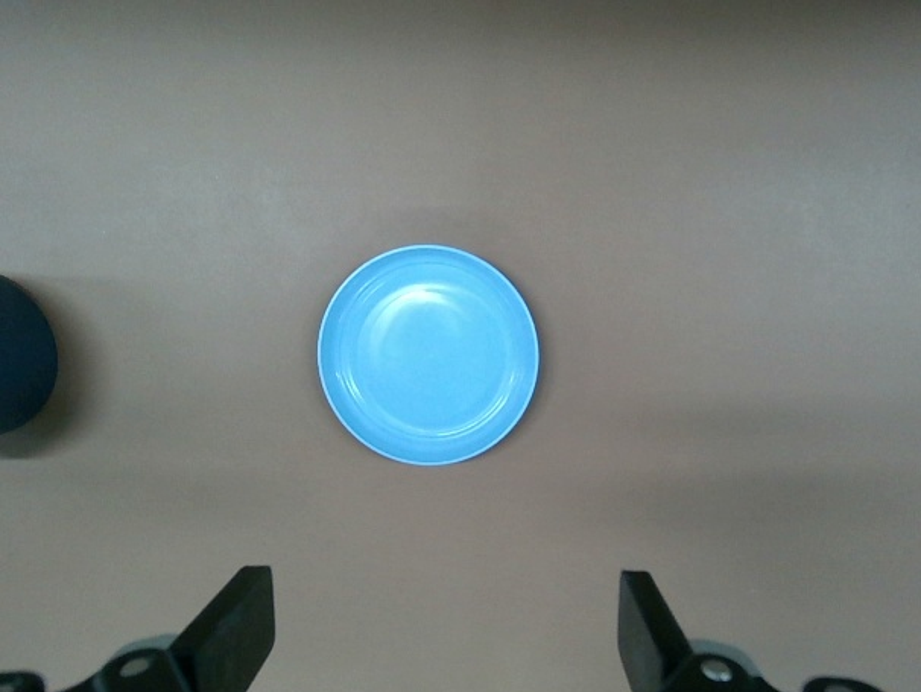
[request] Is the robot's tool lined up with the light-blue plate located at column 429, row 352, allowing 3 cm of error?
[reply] no
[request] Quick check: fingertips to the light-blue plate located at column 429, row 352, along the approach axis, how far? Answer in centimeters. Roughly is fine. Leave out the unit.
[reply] 39
